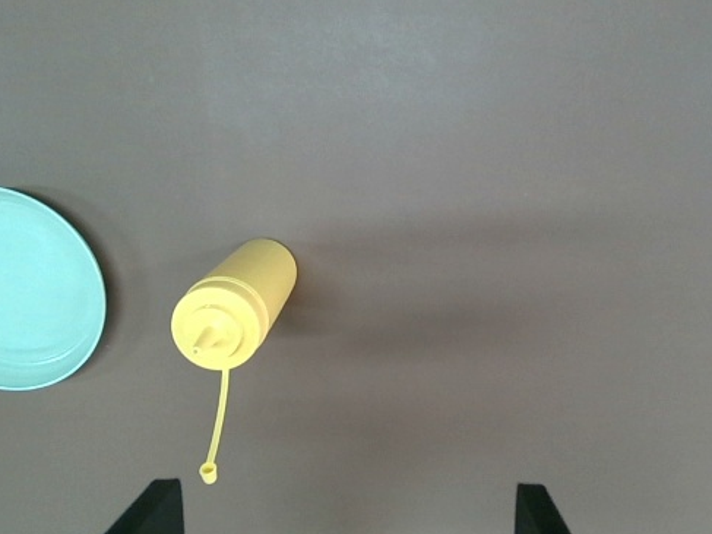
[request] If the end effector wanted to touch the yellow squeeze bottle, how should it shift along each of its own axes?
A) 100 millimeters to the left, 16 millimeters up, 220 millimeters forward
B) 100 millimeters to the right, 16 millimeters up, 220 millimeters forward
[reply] A
